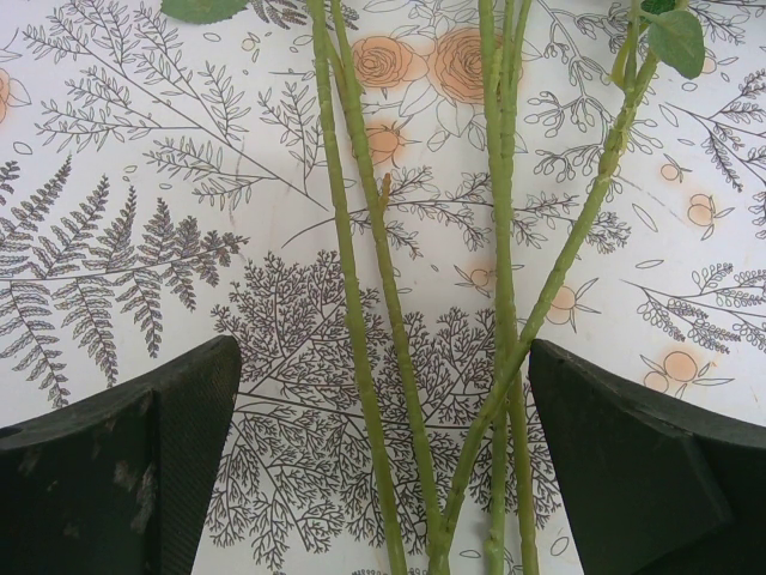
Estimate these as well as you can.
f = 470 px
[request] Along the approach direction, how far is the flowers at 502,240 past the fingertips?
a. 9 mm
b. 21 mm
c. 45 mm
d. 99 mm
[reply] c
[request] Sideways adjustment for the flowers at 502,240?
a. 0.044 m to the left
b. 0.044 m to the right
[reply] b
